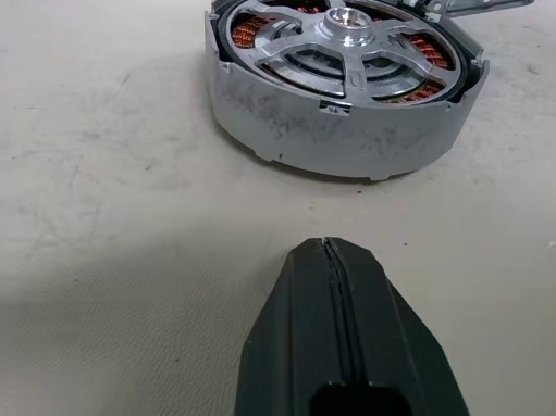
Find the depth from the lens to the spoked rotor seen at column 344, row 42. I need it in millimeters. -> around 133 millimetres
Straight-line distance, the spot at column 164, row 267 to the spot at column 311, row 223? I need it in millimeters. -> around 39 millimetres
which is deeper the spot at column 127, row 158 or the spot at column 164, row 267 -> the spot at column 127, row 158
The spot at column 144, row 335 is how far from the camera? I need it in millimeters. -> around 87 millimetres
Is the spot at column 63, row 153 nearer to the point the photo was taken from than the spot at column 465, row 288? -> no
